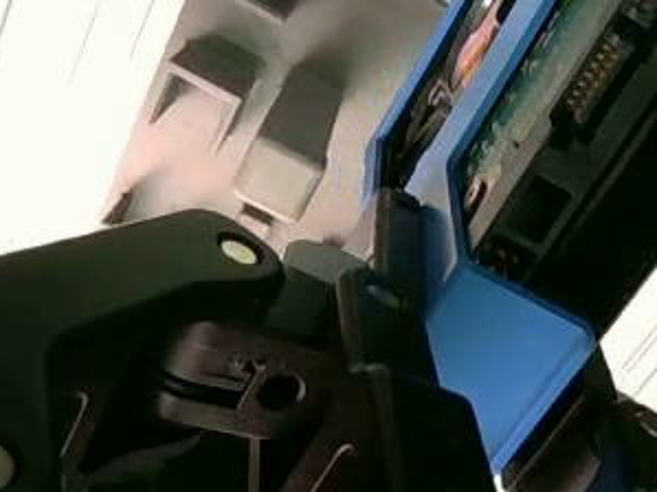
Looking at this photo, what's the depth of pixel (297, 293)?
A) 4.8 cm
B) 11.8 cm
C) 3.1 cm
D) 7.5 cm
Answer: B
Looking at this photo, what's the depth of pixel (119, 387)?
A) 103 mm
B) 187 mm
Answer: A
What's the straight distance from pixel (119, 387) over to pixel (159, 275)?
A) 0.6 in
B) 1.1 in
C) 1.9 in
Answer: A
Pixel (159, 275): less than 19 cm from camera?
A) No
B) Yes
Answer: B
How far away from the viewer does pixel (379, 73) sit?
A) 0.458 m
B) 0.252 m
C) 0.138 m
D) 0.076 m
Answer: A
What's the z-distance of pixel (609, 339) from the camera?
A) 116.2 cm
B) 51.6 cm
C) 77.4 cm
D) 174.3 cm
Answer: B
